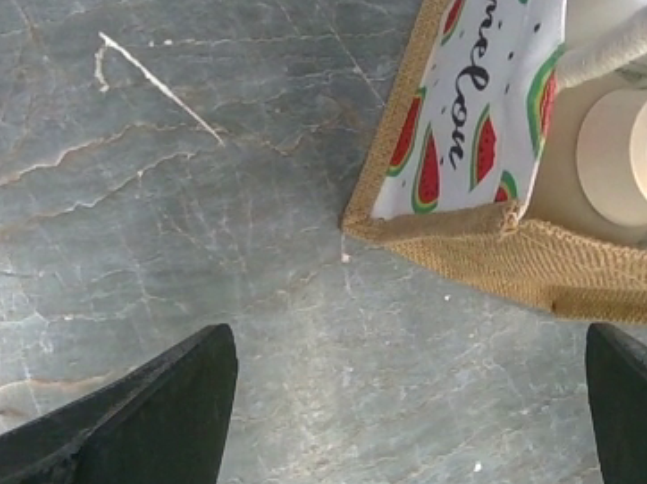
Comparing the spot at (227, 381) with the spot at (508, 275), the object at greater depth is the spot at (508, 275).
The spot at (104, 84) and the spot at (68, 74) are 15mm apart.
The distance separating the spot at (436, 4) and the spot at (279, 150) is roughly 111mm.
